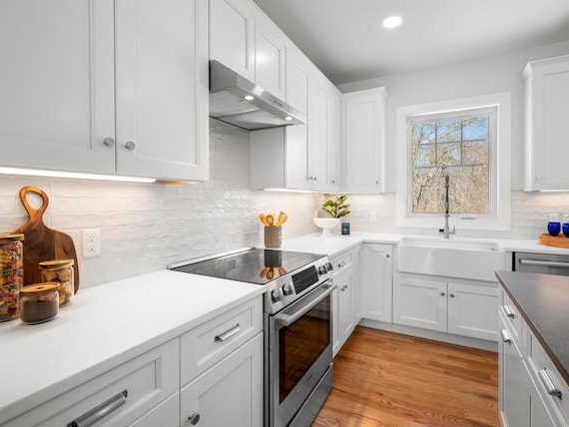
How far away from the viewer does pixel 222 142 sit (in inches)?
83.4

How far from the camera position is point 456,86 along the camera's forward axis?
120 inches

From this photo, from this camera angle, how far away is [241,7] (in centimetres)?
171

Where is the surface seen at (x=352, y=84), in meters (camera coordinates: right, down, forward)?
(0.82, -1.56, 3.58)

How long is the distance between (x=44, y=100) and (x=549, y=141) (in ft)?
10.9

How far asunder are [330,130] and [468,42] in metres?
1.44

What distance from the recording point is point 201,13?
1.46 meters

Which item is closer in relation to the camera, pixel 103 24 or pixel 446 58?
pixel 103 24

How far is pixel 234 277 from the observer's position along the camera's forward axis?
4.83 ft

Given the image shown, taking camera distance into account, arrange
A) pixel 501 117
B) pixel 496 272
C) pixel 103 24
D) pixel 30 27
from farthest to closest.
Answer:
pixel 501 117
pixel 496 272
pixel 103 24
pixel 30 27

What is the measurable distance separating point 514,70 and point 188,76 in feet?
10.1

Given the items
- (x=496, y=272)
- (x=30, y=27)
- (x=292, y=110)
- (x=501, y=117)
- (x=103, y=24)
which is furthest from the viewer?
(x=501, y=117)

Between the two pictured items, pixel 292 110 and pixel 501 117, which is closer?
pixel 292 110

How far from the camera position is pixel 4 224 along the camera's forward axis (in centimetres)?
110

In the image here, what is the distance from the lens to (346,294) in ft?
8.24

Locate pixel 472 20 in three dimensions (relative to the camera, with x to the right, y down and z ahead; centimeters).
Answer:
(150, -153, 233)

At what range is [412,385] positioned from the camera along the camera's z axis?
2.06 meters

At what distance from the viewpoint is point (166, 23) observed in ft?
4.21

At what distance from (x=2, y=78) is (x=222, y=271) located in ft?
3.66

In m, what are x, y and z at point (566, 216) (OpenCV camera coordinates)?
(2.49, 0.02, 2.55)

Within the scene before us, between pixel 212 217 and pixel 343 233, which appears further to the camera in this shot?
pixel 343 233

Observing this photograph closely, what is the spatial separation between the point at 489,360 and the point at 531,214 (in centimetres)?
140

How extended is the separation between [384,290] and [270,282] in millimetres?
1839
